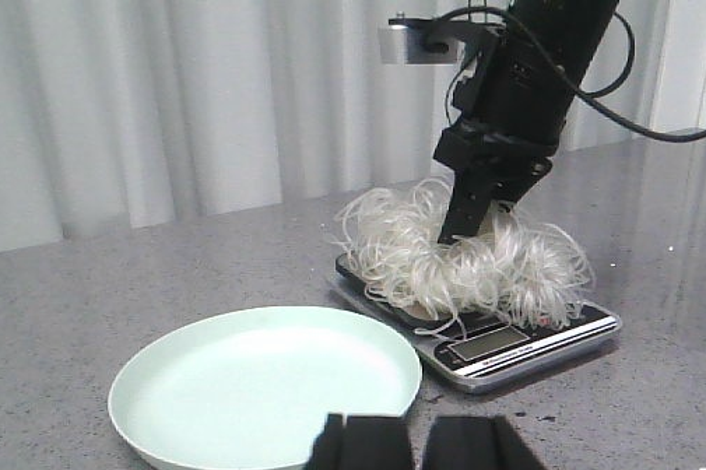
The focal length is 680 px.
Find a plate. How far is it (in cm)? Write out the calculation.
Pixel: (225, 402)
Opposite edges: (112, 418), (420, 374)
Size in the image = √((420 - 112)² + (418 - 374)²) = 311 px
Actual size ≈ 17.6 cm
Distance = focal length · actual size / size in the image = 680 · 17.6 / 311 = 38.5 cm
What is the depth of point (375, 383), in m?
0.433
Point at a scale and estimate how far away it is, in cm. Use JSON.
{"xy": [485, 355], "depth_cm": 44.0}
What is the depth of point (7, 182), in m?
0.638
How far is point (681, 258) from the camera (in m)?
0.653
